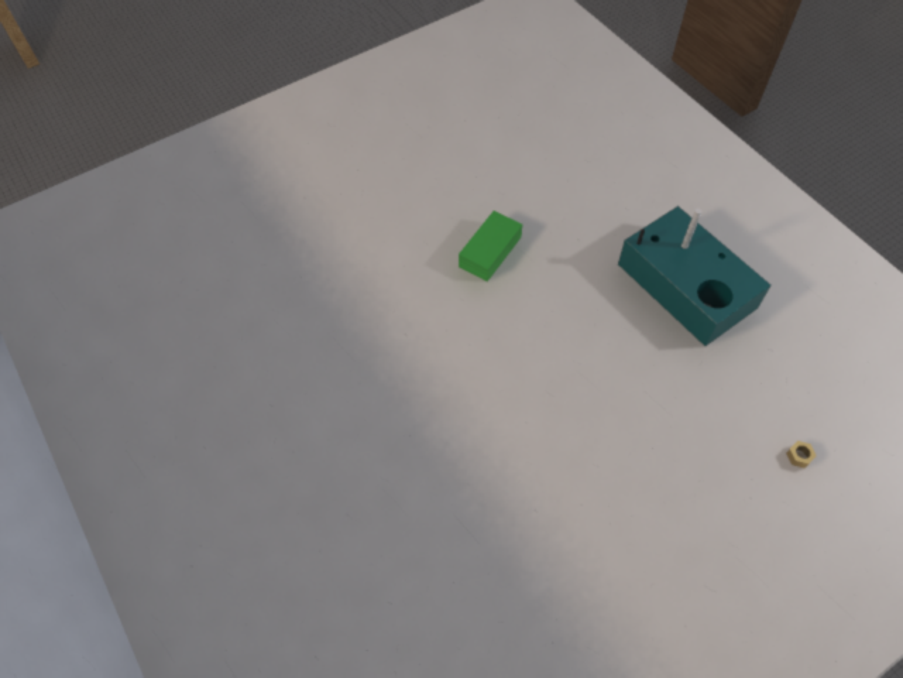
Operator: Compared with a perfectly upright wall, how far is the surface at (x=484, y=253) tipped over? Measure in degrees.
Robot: 90°
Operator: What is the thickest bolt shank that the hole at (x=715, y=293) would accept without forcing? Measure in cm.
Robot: 3.2 centimeters
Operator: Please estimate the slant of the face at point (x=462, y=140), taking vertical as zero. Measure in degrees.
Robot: 90°
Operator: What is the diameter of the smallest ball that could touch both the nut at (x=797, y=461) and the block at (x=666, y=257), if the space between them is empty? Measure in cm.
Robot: 11.6 centimeters
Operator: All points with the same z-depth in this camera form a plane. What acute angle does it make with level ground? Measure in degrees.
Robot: 31°
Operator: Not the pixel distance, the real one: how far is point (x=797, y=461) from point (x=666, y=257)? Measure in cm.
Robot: 21.6 centimeters
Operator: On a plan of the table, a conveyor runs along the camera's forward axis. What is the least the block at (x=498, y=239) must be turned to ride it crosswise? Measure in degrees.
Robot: 57°
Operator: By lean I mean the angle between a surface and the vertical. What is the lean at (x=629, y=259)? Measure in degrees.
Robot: 0°
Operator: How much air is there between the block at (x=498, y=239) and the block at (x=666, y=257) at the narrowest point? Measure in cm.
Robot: 10.1 centimeters
